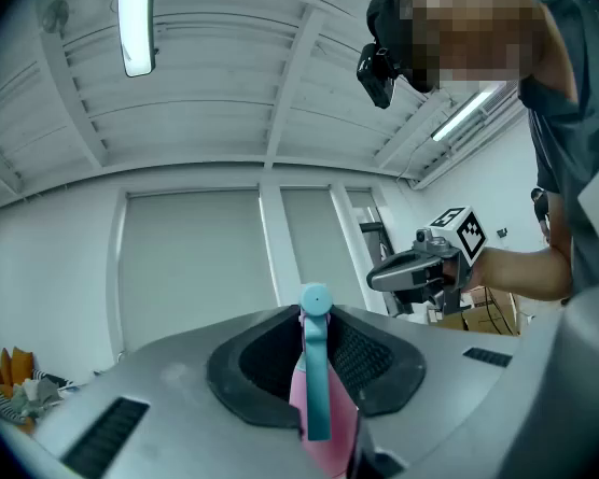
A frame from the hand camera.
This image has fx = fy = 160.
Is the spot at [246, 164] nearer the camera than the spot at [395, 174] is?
Yes.

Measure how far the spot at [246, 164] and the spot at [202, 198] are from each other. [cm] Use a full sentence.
The spot at [202, 198] lies at a distance from the spot at [246, 164] of about 59 centimeters.

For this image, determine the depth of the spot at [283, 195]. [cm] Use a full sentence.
The depth at the spot at [283, 195] is 181 centimeters.

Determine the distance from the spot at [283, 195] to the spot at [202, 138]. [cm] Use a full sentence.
A straight line from the spot at [283, 195] to the spot at [202, 138] would be 104 centimeters long.

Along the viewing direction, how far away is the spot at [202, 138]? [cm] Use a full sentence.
In camera coordinates, the spot at [202, 138] has a depth of 126 centimeters.

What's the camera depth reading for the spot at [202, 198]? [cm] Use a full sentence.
The spot at [202, 198] lies at roughly 151 centimeters from the camera.

